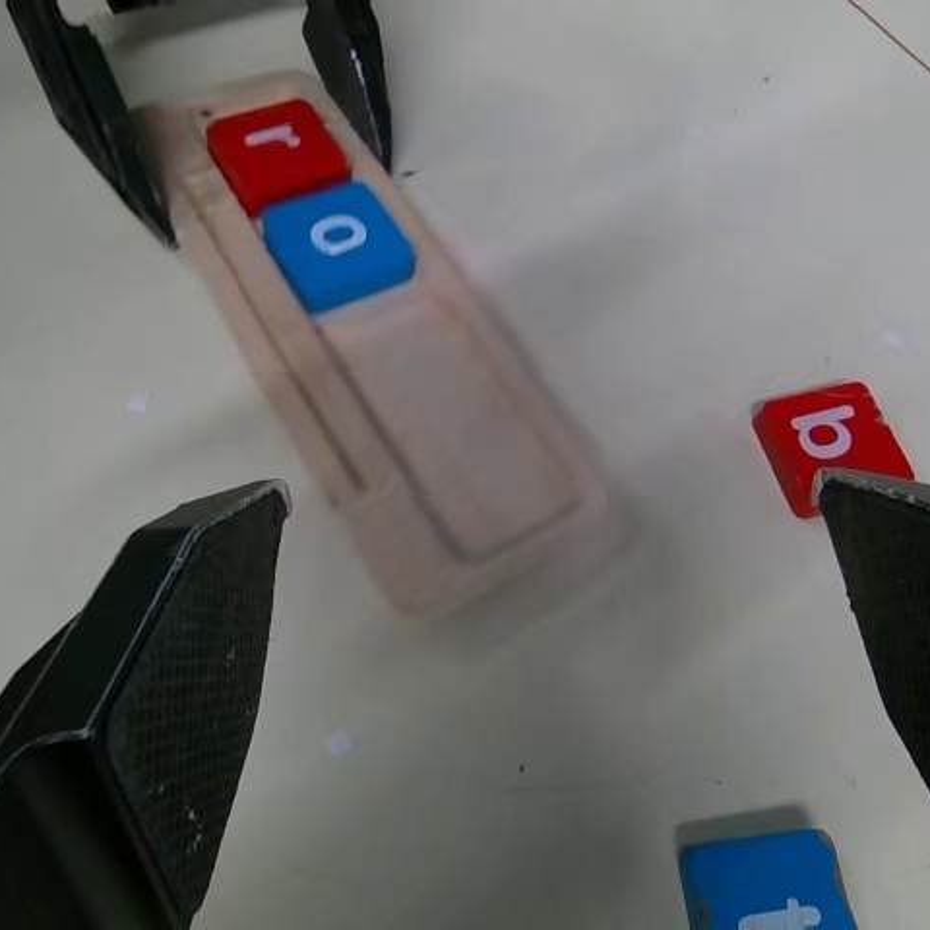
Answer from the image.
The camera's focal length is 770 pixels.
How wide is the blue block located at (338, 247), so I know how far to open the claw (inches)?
1.3 in
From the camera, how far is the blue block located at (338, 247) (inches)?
8.1 in
